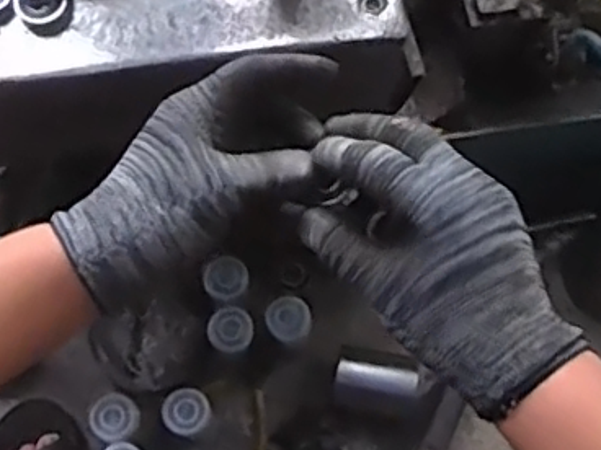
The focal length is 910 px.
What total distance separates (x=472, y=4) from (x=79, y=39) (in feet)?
1.045

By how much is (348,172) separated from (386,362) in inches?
20.72

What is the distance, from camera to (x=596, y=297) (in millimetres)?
988

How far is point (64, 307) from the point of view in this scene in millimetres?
461

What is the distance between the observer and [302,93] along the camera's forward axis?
500mm

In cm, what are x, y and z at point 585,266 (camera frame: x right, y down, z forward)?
(31.4, 4.6, 99.5)

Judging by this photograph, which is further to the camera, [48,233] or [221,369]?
[221,369]

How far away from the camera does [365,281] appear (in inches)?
17.43

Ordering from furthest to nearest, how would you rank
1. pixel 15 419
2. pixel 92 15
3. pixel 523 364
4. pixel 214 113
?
pixel 15 419 > pixel 92 15 > pixel 214 113 > pixel 523 364

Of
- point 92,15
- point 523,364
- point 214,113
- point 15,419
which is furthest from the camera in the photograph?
point 15,419

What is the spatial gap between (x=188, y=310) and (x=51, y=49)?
15.00 inches

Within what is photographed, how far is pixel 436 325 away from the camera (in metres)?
0.423

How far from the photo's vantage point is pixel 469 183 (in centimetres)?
42.7

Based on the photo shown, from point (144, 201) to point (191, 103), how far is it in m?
0.063

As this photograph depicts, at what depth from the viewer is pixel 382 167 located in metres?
0.435

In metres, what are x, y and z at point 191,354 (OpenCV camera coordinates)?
(-0.114, 0.136, 0.955)

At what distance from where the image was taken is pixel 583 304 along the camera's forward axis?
3.265ft

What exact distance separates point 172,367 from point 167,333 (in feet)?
0.124

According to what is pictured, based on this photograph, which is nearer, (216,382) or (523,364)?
(523,364)

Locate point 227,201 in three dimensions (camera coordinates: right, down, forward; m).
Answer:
(-0.036, -0.012, 0.450)

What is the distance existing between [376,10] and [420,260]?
0.274 m

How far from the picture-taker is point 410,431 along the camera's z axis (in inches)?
37.17
